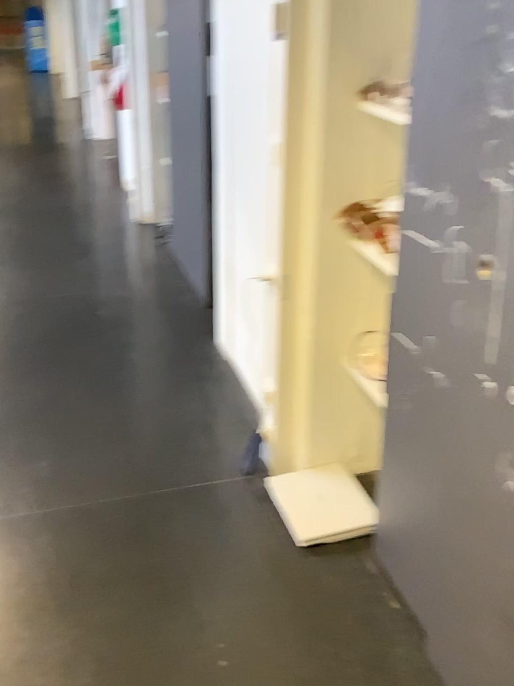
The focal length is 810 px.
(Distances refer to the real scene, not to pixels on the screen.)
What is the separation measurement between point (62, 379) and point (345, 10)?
1.94 metres

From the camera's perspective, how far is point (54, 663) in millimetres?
2044

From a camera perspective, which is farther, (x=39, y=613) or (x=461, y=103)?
(x=39, y=613)

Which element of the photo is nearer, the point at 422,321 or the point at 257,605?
the point at 422,321

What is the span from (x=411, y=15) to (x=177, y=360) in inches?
74.0

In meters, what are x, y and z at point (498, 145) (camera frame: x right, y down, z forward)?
(0.45, -0.37, 1.50)

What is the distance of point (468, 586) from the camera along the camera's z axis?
5.94 feet

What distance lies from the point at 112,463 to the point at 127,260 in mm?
2158

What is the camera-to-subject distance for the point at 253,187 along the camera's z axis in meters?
2.94

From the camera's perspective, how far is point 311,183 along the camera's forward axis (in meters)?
2.36

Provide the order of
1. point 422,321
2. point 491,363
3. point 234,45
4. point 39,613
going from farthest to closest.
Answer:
point 234,45, point 39,613, point 422,321, point 491,363

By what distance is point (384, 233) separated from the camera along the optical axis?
7.66 ft

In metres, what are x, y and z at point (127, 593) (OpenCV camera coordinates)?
(-0.35, 0.68, 2.26)

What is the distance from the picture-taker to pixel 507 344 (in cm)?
154

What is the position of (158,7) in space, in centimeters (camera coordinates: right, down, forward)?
(-59, -198, 471)

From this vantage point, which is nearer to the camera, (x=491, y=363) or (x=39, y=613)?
(x=491, y=363)

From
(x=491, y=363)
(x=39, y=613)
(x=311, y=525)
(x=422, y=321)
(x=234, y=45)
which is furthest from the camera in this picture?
(x=234, y=45)

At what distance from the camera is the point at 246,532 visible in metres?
2.52

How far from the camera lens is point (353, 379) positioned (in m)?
2.62

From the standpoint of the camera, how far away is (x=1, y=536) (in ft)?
8.14

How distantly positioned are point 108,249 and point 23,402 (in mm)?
1915

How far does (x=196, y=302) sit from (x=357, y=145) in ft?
6.60

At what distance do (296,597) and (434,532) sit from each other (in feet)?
1.59
